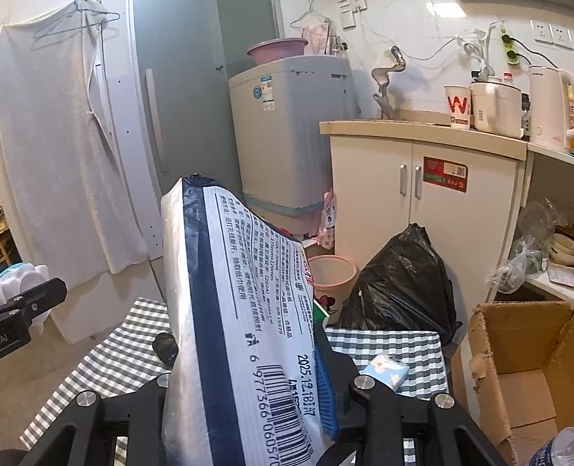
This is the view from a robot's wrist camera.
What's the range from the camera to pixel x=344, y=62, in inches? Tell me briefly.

From where the picture was taken, pixel x=344, y=62 is about 42.3 inches away.

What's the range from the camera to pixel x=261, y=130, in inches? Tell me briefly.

From where the picture was taken, pixel x=261, y=130 is about 44.5 inches away.

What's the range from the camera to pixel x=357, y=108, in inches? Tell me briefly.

From where the picture was taken, pixel x=357, y=108 is about 47.1 inches away.

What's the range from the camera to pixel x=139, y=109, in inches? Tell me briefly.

From where the picture was taken, pixel x=139, y=109 is about 40.9 inches away.

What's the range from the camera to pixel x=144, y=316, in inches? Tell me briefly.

From where the picture was taken, pixel x=144, y=316 is about 18.1 inches away.

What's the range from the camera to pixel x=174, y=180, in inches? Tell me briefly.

From where the picture was taken, pixel x=174, y=180 is about 49.5 inches away.

